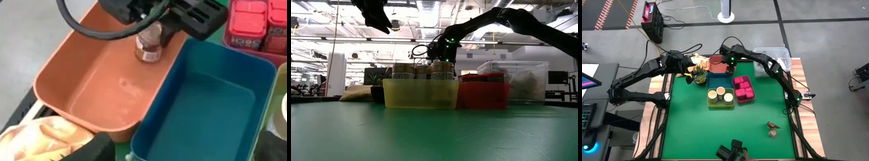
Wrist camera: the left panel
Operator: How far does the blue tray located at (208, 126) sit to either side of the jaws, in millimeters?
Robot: Looks like 65 millimeters right.
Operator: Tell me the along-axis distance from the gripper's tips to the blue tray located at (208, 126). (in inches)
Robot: About 11.2 inches along the axis.
